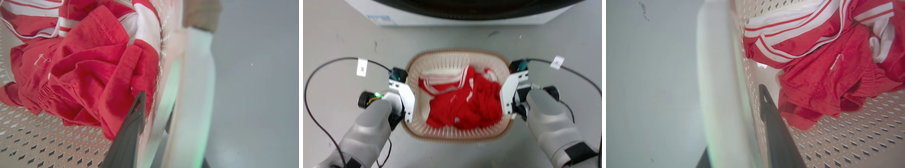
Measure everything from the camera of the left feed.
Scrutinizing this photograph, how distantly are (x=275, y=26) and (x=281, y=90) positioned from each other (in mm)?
138

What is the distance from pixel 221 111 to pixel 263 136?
0.334 ft

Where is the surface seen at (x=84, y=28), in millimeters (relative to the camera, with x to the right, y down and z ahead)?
(-75, -65, 153)

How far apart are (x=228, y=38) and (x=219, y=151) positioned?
0.24 meters

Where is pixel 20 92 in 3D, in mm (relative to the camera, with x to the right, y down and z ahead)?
(-196, 13, 195)

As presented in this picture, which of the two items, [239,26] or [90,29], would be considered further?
[239,26]

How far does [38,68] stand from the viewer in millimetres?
185

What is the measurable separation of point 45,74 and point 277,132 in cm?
44.9

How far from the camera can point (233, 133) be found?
0.927 ft

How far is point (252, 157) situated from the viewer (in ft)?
0.91

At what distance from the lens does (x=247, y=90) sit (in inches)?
11.01

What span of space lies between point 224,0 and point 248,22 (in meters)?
0.06

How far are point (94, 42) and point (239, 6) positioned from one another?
261mm

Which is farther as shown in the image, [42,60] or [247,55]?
[247,55]

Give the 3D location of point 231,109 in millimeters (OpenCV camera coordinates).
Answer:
(186, 59, 291)

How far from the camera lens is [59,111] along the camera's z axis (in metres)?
0.17

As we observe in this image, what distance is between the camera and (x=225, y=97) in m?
0.29

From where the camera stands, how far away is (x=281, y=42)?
244 mm

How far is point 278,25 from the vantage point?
0.23 meters

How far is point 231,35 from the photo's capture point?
0.25 metres

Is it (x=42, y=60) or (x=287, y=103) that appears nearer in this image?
(x=42, y=60)
